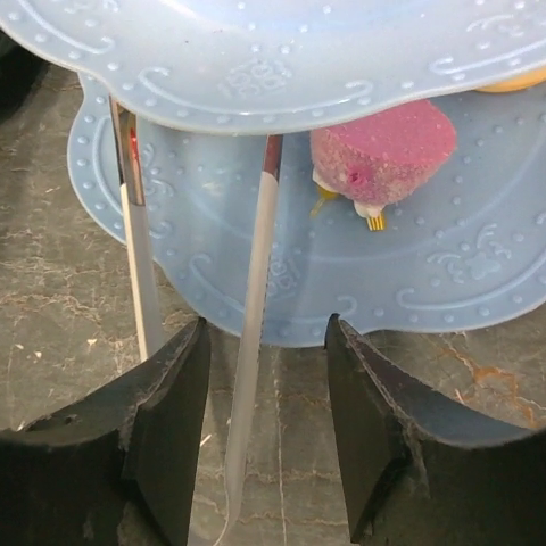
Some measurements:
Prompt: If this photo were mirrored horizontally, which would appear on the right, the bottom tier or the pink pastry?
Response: the pink pastry

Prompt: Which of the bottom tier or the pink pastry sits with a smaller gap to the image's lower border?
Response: the bottom tier

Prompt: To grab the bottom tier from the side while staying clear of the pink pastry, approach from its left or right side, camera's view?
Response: right

